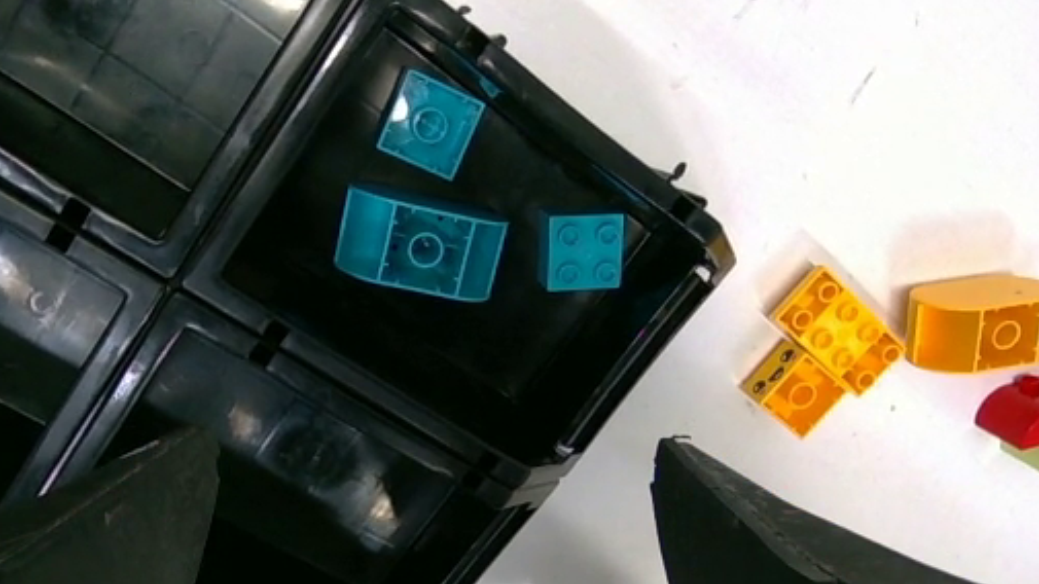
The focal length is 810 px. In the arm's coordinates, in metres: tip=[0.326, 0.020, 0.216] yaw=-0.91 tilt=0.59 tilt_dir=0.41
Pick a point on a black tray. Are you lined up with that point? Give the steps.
Black tray: at (99, 25)
Where the gripper would land: (378, 272)
Error right in the picture ≈ -0.099 m
Error up in the picture ≈ 0.087 m
Picture right, in the arm's axes = (cos(yaw), sin(yaw)) = (cos(-0.91), sin(-0.91)) = (0.614, -0.790)
Picture up, in the arm's axes = (-sin(yaw), cos(yaw)) = (0.790, 0.614)
Move = error right · picture right + error up · picture up = -0.099 · (0.614, -0.790) + 0.087 · (0.790, 0.614) = (0.008, 0.132) m
New position = tip + move = (0.326, 0.020) + (0.008, 0.132) = (0.334, 0.152) m
Length of the move = √(0.008² + 0.132²) = 0.132 m
Lined up (within 0.02 m)? 0.132 ≥ 0.02, so no
